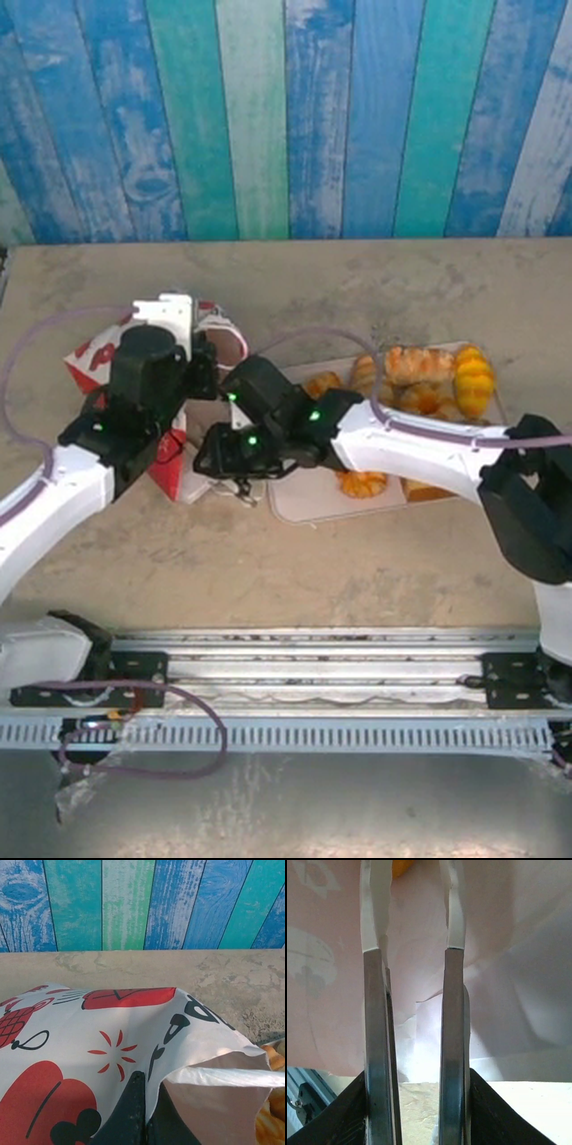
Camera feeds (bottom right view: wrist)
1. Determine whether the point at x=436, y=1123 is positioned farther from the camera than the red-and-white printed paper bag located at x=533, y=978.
Yes
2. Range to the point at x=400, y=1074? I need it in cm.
About 23.6 centimeters
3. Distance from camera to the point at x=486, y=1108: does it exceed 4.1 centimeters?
Yes
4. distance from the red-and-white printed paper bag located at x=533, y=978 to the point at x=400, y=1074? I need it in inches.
About 6.1 inches
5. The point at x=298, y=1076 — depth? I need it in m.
About 0.381 meters
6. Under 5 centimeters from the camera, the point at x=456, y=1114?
No
